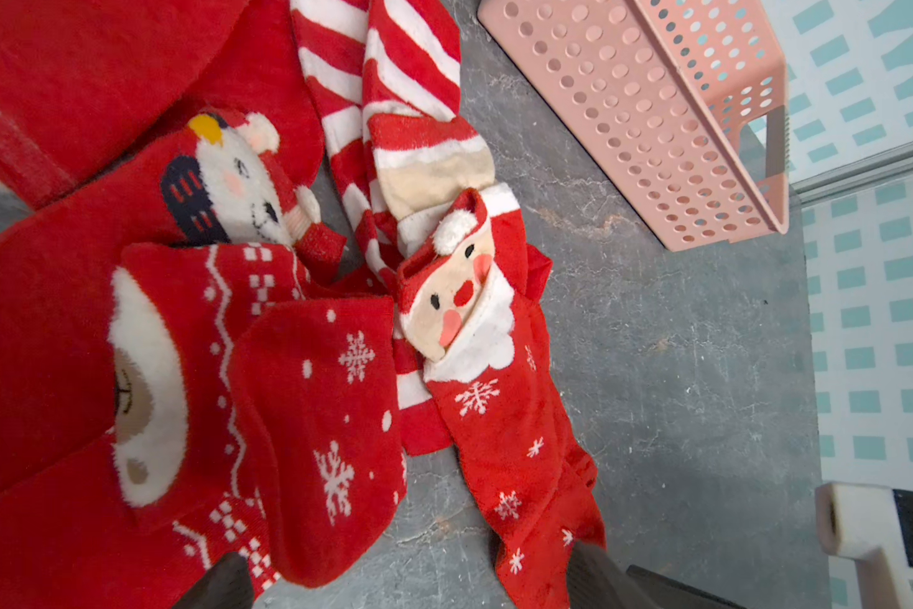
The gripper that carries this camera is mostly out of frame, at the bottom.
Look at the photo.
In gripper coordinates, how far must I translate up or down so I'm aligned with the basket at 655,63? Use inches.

up: 4.5

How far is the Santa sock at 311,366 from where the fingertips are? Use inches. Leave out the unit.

2.5

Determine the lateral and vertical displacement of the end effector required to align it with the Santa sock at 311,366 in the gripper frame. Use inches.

left: 1.2 / up: 0.8

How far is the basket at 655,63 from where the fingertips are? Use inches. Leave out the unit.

12.2

